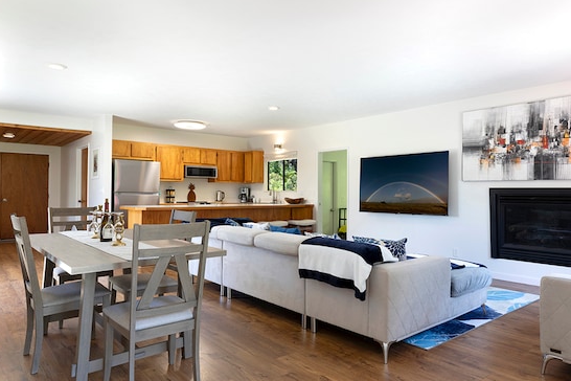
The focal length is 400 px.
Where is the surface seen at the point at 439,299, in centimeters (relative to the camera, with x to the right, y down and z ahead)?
(123, 87, 316)

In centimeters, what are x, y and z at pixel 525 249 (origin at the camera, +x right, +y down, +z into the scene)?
(304, 75, 494)

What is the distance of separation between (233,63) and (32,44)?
176 cm

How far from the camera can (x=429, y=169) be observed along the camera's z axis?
5.78 m

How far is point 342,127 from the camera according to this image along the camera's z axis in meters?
7.28

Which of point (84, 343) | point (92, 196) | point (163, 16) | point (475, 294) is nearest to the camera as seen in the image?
point (84, 343)

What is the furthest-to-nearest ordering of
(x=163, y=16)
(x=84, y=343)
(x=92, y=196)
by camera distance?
1. (x=92, y=196)
2. (x=163, y=16)
3. (x=84, y=343)

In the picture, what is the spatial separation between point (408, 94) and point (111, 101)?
4.14 metres

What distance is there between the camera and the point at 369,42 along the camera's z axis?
135 inches

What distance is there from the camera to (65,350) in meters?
2.99

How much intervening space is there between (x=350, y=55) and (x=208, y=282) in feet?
10.7

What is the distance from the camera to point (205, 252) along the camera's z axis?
2409 mm

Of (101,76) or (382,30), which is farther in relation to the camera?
(101,76)

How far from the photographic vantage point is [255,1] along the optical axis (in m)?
2.71

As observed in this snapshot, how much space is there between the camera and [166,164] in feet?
27.2

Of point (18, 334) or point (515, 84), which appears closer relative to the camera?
point (18, 334)

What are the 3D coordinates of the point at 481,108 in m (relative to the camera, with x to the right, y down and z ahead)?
(2.64, -1.11, 5.27)

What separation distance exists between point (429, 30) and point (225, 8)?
161 cm

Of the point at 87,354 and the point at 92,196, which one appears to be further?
the point at 92,196

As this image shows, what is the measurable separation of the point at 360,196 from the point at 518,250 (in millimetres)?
2592

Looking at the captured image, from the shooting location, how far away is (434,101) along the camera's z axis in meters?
5.56

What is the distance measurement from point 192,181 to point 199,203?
30.6 inches

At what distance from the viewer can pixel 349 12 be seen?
2.84 metres
